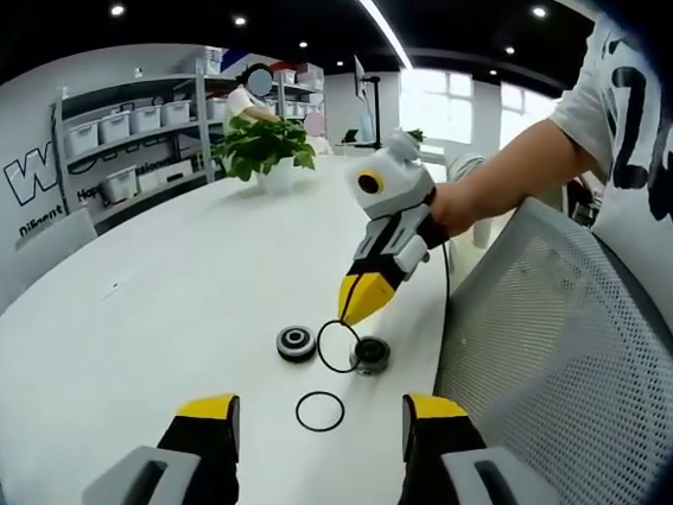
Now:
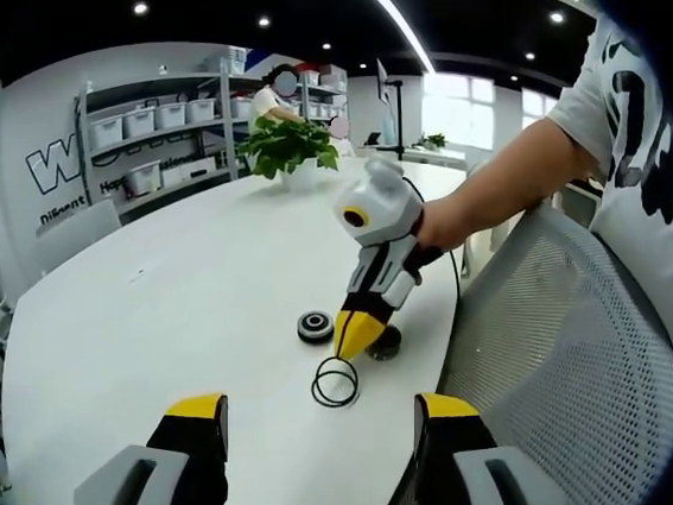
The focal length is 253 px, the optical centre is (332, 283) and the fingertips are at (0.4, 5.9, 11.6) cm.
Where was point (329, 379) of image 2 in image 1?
[315, 399]
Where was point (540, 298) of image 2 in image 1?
[536, 301]
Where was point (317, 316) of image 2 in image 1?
[297, 332]
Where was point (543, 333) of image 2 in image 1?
[539, 337]
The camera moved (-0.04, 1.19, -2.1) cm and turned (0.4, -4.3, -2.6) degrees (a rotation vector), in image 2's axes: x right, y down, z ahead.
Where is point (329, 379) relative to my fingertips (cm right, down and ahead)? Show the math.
Match in image 1: (315, 399)
Lens distortion: too large to triangulate
Depth by eye ≈ 24.4 cm
Right of the camera ≈ -0.3 cm
Down from the camera ≈ 9.8 cm
Offset = (right, down, depth) - fingertips = (-0.3, 9.8, 24.4) - (0.4, 5.9, 11.6) = (-0.7, 3.9, 12.8) cm
Would the fingertips close on that exact spot? no
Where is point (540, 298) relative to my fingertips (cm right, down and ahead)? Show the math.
Match in image 1: (536, 301)
Lens distortion: too large to triangulate
Depth by eye ≈ 19.1 cm
Right of the camera ≈ 21.2 cm
Down from the camera ≈ 1.6 cm
Offset = (right, down, depth) - fingertips = (21.2, 1.6, 19.1) - (0.4, 5.9, 11.6) = (20.8, -4.3, 7.5) cm
Would the fingertips close on that exact spot? no
